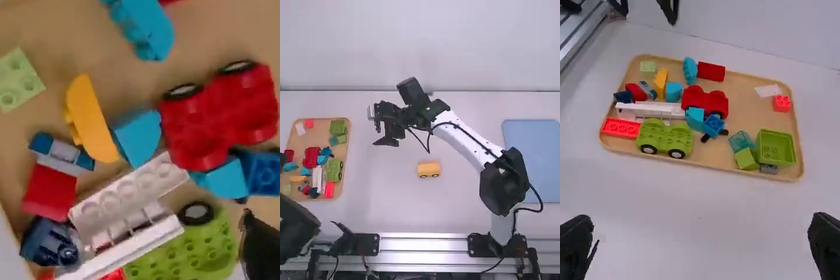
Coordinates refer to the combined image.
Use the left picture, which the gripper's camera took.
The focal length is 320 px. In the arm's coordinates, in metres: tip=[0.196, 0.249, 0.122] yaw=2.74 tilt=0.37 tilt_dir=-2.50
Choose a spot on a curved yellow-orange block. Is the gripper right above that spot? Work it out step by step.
Curved yellow-orange block: pixel (89, 118)
Spot straight below the gripper: (58, 141)
Gap right in the image ≈ 0.019 m
Gap up in the image ≈ 0.019 m
Image right, in the arm's axes = (cos(yaw), sin(yaw)) = (cos(2.74), sin(2.74)) = (-0.920, 0.391)
Image up, in the arm's axes = (-sin(yaw), cos(yaw)) = (-0.391, -0.920)
Move = gap right × image right + gap up × image up = 0.019 × (-0.920, 0.391) + 0.019 × (-0.391, -0.920) = (-0.025, -0.010) m
New position = tip + move = (0.196, 0.249) + (-0.025, -0.010) = (0.171, 0.239) m
Length of the move = √((-0.025)² + (-0.010)²) = 0.027 m
Lined up (within 0.02 m)? 0.027 ≥ 0.02, so no
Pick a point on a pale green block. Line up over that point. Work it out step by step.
Pale green block: pixel (11, 80)
Spot straight below the gripper: (58, 141)
Gap right in the image ≈ -0.030 m
Gap up in the image ≈ 0.044 m
Image right, in the arm's axes = (cos(yaw), sin(yaw)) = (cos(2.74), sin(2.74)) = (-0.920, 0.391)
Image up, in the arm's axes = (-sin(yaw), cos(yaw)) = (-0.391, -0.920)
Move = gap right × image right + gap up × image up = -0.030 × (-0.920, 0.391) + 0.044 × (-0.391, -0.920) = (0.010, -0.052) m
New position = tip + move = (0.196, 0.249) + (0.010, -0.052) = (0.206, 0.197) m
Length of the move = √(0.010² + (-0.052)²) = 0.053 m
Lined up already (within 0.02 m)? 0.053 ≥ 0.02, so no
